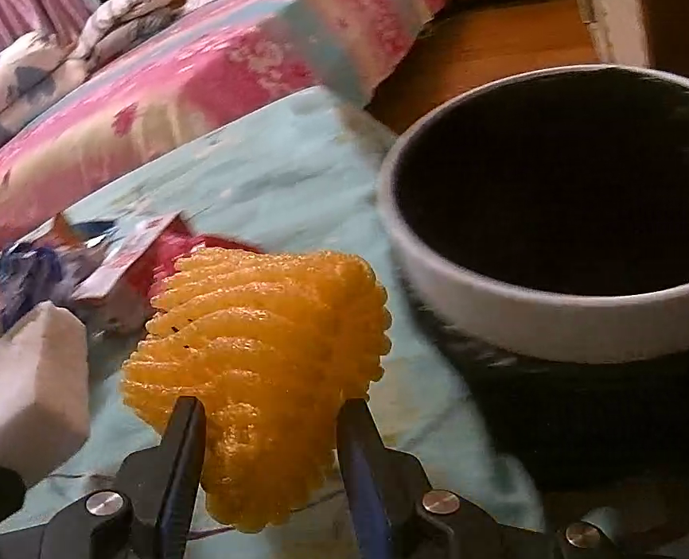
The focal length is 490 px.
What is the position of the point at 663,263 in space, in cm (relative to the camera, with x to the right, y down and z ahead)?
(17.7, -0.9, 22.9)

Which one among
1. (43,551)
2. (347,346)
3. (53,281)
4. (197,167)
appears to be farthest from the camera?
(197,167)

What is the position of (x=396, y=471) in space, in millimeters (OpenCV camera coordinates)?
(11, 36, 88)

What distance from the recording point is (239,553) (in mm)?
137

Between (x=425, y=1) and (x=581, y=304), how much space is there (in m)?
1.832

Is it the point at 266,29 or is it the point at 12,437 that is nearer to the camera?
the point at 12,437

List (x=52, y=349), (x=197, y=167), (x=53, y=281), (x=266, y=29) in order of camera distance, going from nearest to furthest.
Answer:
1. (x=52, y=349)
2. (x=53, y=281)
3. (x=197, y=167)
4. (x=266, y=29)

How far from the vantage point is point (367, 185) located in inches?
10.35

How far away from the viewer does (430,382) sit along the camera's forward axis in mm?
161

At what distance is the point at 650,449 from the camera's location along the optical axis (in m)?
0.133

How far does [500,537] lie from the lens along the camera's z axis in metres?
0.070

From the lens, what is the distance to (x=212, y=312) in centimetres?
11.9

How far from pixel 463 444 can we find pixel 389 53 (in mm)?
1327

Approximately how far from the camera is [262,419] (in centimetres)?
10.3

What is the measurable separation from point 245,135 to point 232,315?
1.039 ft

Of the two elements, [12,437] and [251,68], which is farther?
[251,68]

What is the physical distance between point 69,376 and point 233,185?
0.215 m

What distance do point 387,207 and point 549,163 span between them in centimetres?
11.9

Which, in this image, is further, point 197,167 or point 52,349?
point 197,167

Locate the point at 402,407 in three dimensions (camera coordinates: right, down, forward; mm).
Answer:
(20, 42, 159)

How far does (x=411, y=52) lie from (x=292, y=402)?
68.99 inches

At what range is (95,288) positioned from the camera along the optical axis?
0.232m

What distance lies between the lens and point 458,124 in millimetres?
243
